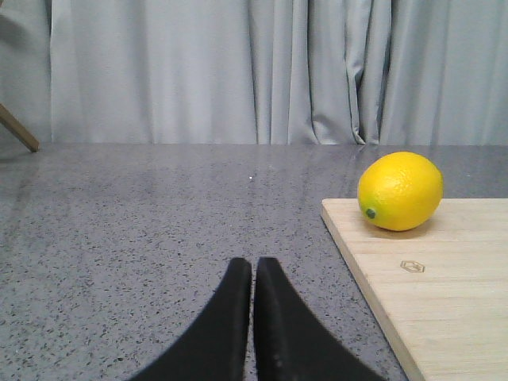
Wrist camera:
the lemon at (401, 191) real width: 7.1 cm
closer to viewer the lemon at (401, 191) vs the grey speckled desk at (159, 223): The lemon
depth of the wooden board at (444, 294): 26.6 cm
